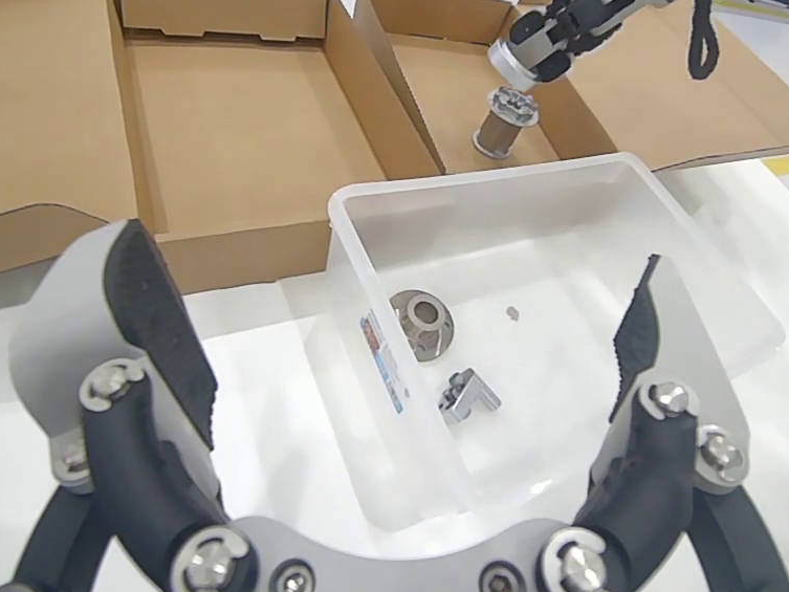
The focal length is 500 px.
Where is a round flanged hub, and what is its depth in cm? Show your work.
Pixel: (424, 321)
Edges: (411, 290), (441, 354)
Size in pixels = √((441 − 411)² + (354 − 290)²) = 71 px
Real size ≈ 5.2 cm
Distance from the camera = focal length × real size / size in pixels = 500 × 5.2 / 71 = 36.6 cm
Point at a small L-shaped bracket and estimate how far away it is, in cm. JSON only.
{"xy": [470, 396], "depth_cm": 35.0}
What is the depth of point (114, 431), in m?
0.078
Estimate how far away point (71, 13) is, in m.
0.407
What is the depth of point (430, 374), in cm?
36.4
